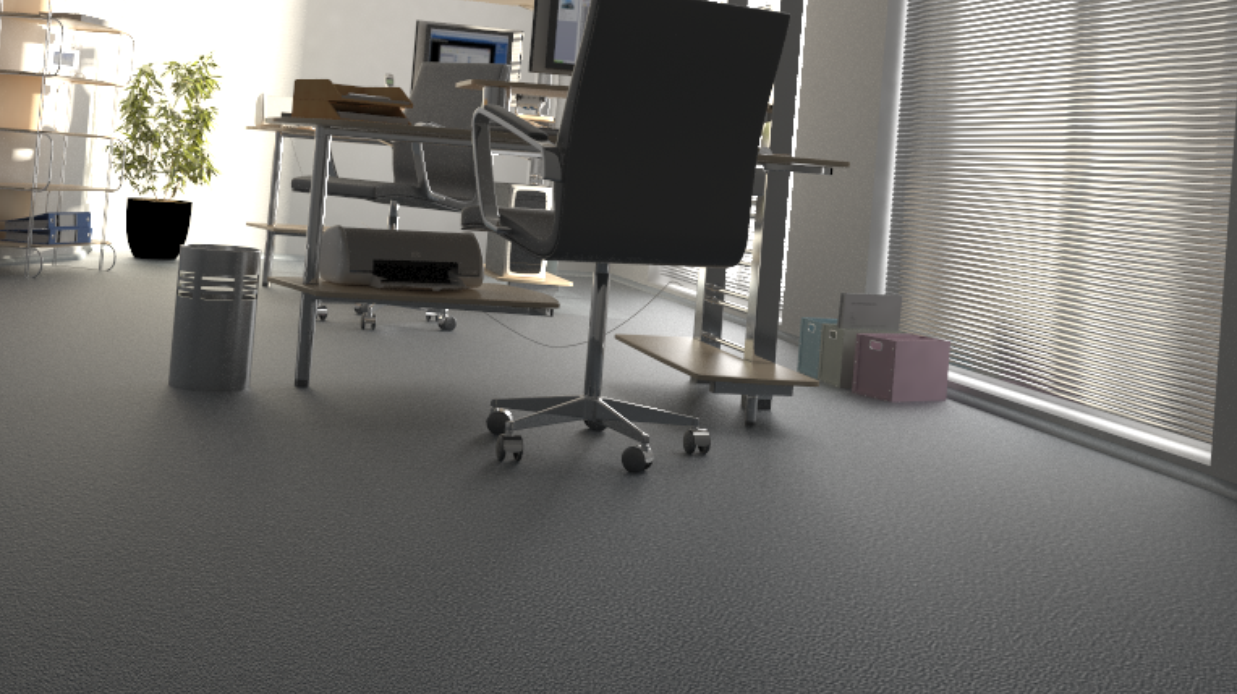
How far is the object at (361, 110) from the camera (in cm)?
411.6
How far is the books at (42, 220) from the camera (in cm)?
647.7
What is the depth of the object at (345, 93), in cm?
411.8
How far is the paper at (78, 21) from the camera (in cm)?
660.2
